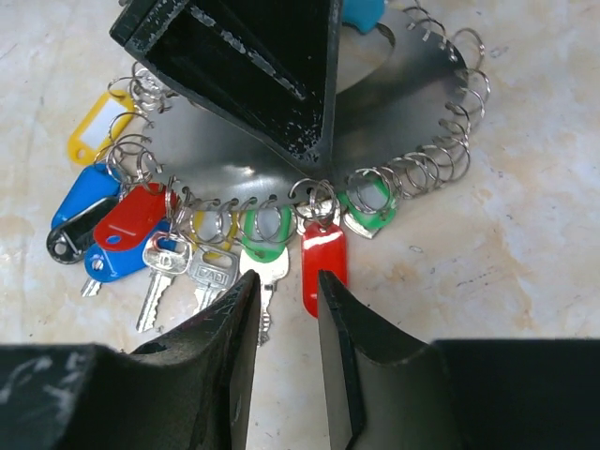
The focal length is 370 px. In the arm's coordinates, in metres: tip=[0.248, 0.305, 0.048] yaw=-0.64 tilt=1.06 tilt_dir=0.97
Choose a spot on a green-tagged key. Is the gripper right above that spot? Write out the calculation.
Green-tagged key: at (263, 243)
Going straight down, the gripper lands at: (296, 281)
Error right in the picture ≈ -0.016 m
Error up in the picture ≈ 0.019 m
Picture right, in the arm's axes = (cos(yaw), sin(yaw)) = (cos(-0.64), sin(-0.64)) = (0.802, -0.597)
Picture up, in the arm's axes = (-sin(yaw), cos(yaw)) = (0.597, 0.802)
Move = error right * picture right + error up * picture up = -0.016 * (0.802, -0.597) + 0.019 * (0.597, 0.802) = (-0.001, 0.025) m
Target = tip + move = (0.248, 0.305) + (-0.001, 0.025) = (0.247, 0.330) m
Length of the move = sqrt((-0.001)^2 + 0.025^2) = 0.025 m
Lined up (within 0.02 m)? 0.025 >= 0.02, so no
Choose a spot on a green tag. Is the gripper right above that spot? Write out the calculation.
Green tag: at (373, 194)
Going straight down, the gripper lands at: (296, 281)
Error right in the picture ≈ 0.040 m
Error up in the picture ≈ 0.045 m
Picture right, in the arm's axes = (cos(yaw), sin(yaw)) = (cos(-0.64), sin(-0.64)) = (0.802, -0.597)
Picture up, in the arm's axes = (-sin(yaw), cos(yaw)) = (0.597, 0.802)
Move = error right * picture right + error up * picture up = 0.040 * (0.802, -0.597) + 0.045 * (0.597, 0.802) = (0.059, 0.012) m
Target = tip + move = (0.248, 0.305) + (0.059, 0.012) = (0.307, 0.317) m
Length of the move = sqrt(0.059^2 + 0.012^2) = 0.060 m
Lined up (within 0.02 m)? 0.060 >= 0.02, so no
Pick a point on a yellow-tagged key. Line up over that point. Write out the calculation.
Yellow-tagged key: at (88, 140)
Going straight down, the gripper lands at: (296, 281)
Error right in the picture ≈ -0.119 m
Error up in the picture ≈ 0.079 m
Picture right, in the arm's axes = (cos(yaw), sin(yaw)) = (cos(-0.64), sin(-0.64)) = (0.802, -0.597)
Picture up, in the arm's axes = (-sin(yaw), cos(yaw)) = (0.597, 0.802)
Move = error right * picture right + error up * picture up = -0.119 * (0.802, -0.597) + 0.079 * (0.597, 0.802) = (-0.048, 0.134) m
Target = tip + move = (0.248, 0.305) + (-0.048, 0.134) = (0.200, 0.439) m
Length of the move = sqrt((-0.048)^2 + 0.134^2) = 0.142 m
Already lined up (within 0.02 m)? 0.142 >= 0.02, so no
